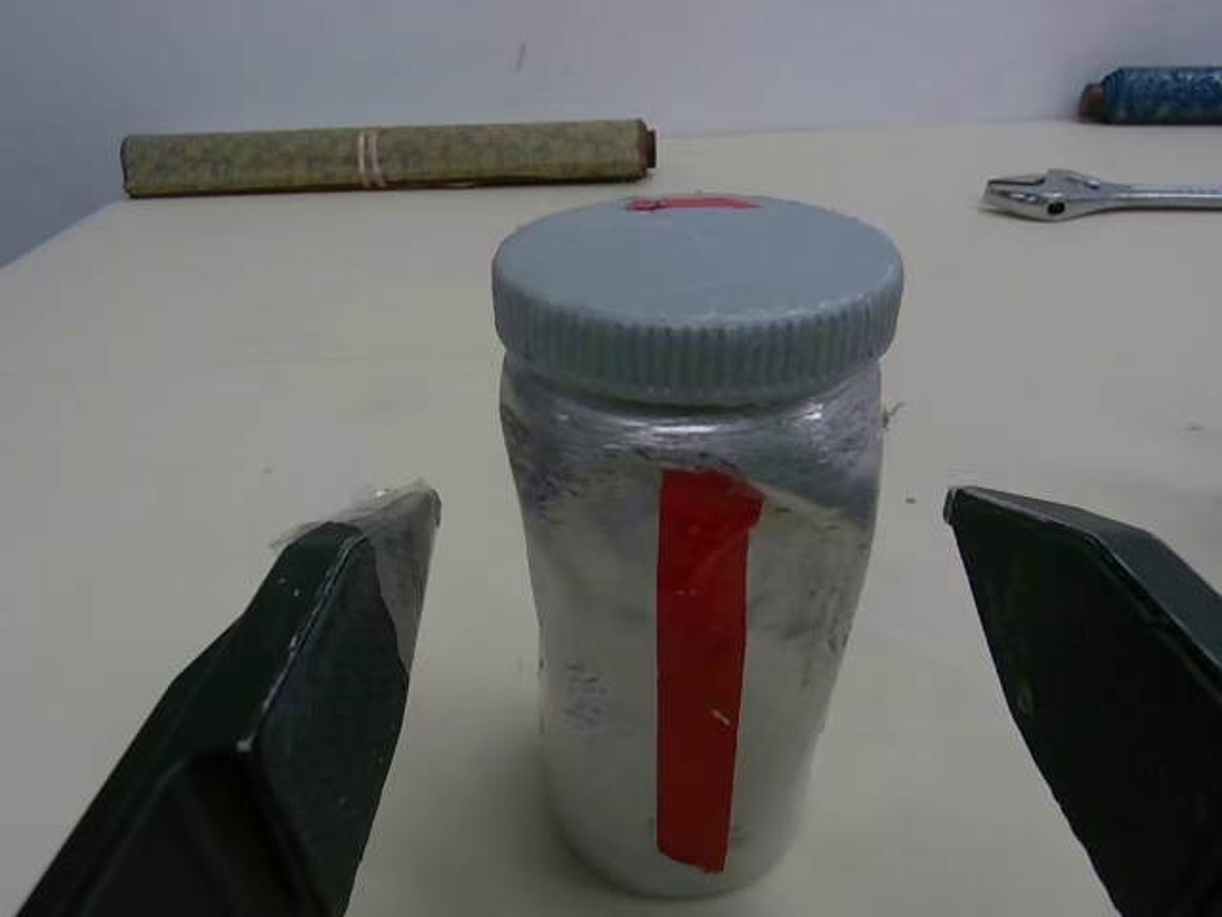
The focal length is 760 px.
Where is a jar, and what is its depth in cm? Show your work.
Location: (692, 629)
Edge pixels: (527, 545), (869, 545)
Size in the image = 869 - 527 = 342 px
Real size ≈ 4.3 cm
Distance = focal length * real size / size in the image = 760 * 4.3 / 342 = 9.6 cm
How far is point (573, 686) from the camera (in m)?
0.104
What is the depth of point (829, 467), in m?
0.081
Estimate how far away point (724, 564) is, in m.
0.084
